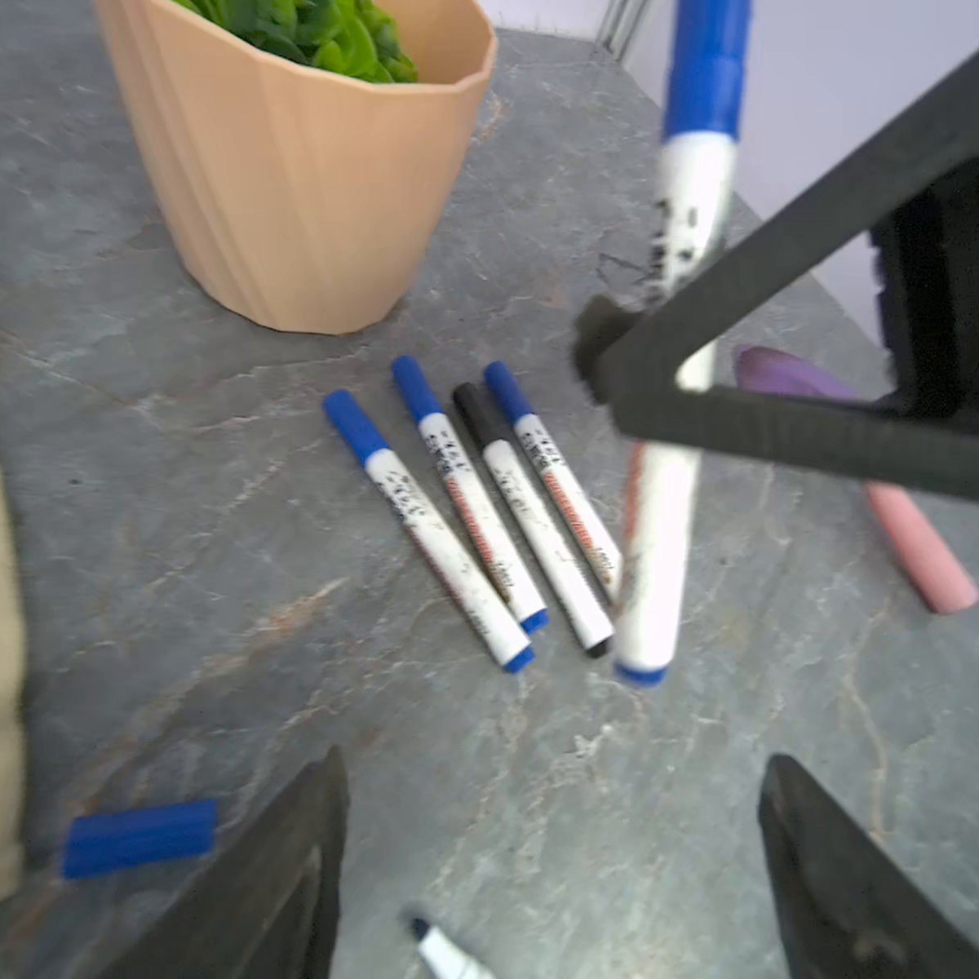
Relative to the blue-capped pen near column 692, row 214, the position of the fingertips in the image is lower.
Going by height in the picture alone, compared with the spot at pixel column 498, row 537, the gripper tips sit lower.
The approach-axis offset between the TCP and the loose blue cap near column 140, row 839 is 33mm.
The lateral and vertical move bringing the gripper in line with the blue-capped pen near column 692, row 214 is 28mm to the right and 84mm up.
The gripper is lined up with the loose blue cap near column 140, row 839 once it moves 107mm to the left and 60mm down.
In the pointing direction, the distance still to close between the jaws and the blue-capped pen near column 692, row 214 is 44mm.
